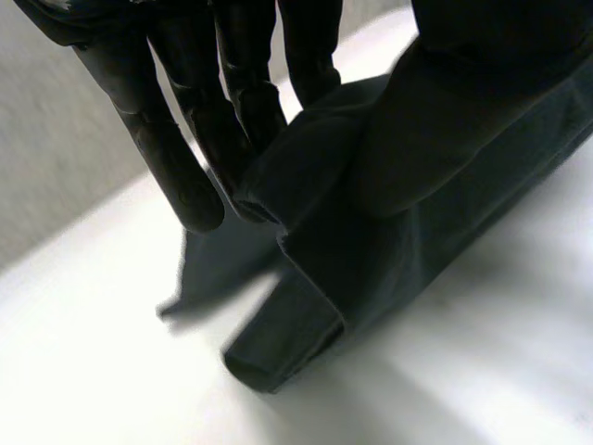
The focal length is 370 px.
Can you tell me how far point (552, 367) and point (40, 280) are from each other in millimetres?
705

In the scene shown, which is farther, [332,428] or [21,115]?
[21,115]

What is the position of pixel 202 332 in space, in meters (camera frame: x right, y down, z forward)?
(-0.113, 0.127, 0.431)

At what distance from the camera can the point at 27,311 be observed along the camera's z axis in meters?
0.547

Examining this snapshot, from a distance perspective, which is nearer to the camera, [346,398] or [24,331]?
[346,398]

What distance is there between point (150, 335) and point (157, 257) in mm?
143

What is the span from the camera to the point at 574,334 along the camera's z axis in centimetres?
30.4

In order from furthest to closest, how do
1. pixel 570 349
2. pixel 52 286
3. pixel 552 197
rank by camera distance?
pixel 52 286, pixel 552 197, pixel 570 349

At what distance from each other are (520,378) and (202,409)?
29.0cm

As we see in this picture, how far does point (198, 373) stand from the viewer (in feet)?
1.285

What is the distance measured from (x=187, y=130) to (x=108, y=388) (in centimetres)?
53.8

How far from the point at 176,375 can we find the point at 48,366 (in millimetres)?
193

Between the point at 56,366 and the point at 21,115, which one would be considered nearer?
the point at 56,366

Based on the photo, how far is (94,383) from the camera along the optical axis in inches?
16.53

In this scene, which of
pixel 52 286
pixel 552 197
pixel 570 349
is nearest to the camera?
pixel 570 349

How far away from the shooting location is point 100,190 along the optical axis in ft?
2.364

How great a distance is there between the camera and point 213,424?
34.5cm

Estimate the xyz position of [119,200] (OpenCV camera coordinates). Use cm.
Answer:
(-35.1, -4.9, 71.2)

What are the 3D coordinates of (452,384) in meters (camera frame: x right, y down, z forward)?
(0.131, 0.134, 0.306)

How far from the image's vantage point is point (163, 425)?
360 millimetres

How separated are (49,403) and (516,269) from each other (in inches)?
20.97

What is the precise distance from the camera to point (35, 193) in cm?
66.2

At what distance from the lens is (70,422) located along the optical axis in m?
0.392
